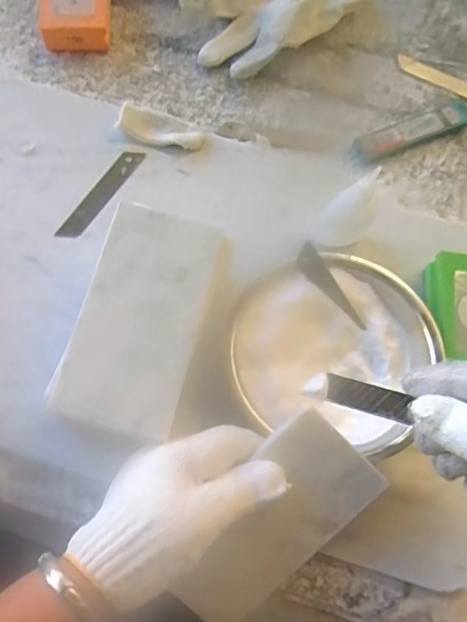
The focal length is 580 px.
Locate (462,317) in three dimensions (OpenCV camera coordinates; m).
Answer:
(0.170, 0.005, 0.442)

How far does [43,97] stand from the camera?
1.711 ft

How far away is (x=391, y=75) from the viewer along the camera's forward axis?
1.867ft

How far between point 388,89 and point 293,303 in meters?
0.265

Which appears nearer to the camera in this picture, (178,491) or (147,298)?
(178,491)

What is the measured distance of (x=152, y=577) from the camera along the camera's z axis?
319 mm

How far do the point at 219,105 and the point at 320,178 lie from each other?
0.118 meters

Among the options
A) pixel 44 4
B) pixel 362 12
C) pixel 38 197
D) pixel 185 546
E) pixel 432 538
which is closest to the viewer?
pixel 185 546

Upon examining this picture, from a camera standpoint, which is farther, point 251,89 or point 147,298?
point 251,89

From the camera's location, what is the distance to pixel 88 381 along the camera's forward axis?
0.359 meters

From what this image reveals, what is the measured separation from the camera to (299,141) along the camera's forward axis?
53.3cm

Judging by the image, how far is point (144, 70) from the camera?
0.547 metres

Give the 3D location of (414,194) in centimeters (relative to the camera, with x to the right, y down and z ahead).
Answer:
(15.8, -10.1, 52.4)

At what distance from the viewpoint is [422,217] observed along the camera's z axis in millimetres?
515

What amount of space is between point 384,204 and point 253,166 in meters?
0.117

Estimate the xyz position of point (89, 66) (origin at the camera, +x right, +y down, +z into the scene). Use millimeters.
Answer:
(-134, -226, 542)

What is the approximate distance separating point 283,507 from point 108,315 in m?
0.169

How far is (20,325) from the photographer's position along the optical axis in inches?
17.07

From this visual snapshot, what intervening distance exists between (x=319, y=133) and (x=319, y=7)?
12.8cm

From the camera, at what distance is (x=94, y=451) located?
1.358 ft

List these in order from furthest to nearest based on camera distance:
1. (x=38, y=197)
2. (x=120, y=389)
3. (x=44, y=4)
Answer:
(x=44, y=4), (x=38, y=197), (x=120, y=389)

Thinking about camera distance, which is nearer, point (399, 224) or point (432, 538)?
point (432, 538)

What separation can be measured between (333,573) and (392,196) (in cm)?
31.4
